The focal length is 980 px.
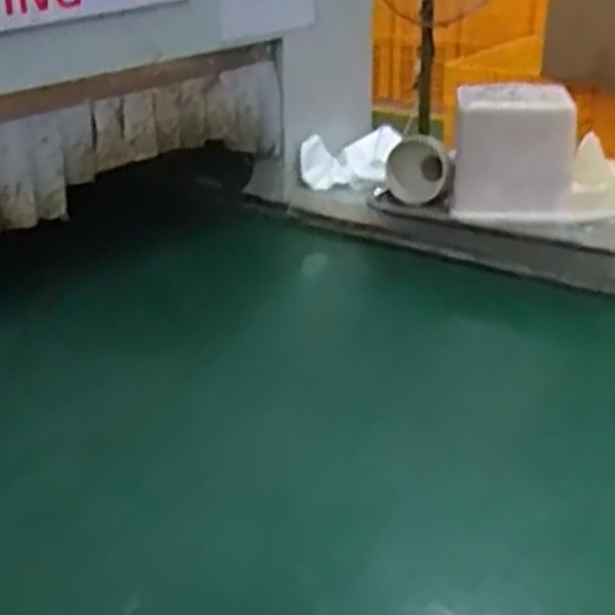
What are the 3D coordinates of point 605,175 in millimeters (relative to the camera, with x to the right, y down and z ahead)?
(365, -162, 1200)

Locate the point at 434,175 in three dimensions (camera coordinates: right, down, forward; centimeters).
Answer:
(17.1, -17.8, 131.2)

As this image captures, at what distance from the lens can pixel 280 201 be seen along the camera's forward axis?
4.617ft

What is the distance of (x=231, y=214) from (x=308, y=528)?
2.536ft

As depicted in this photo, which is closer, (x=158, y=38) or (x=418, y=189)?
(x=158, y=38)

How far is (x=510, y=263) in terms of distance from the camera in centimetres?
126.2

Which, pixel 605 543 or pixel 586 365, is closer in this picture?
pixel 605 543

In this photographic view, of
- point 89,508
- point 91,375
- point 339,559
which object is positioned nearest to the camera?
point 339,559

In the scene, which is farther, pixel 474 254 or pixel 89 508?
pixel 474 254

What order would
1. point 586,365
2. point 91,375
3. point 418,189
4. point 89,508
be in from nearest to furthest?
point 89,508 → point 91,375 → point 586,365 → point 418,189

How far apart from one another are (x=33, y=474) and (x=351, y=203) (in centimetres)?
58.8

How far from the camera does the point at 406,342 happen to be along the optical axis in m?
1.350

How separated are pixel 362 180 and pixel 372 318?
0.644 ft

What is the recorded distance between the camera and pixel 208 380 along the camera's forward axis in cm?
105.8

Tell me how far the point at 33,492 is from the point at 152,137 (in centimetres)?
45.1

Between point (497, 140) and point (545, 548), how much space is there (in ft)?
1.871

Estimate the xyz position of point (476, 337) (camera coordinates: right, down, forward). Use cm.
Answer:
(22.2, 4.0, 130.3)

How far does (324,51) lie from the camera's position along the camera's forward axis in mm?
1348

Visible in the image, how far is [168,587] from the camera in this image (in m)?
0.693

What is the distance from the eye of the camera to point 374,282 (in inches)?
54.23

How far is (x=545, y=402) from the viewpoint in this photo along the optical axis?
1.231 meters

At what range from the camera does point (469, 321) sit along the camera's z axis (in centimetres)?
130.6

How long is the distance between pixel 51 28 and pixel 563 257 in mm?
669
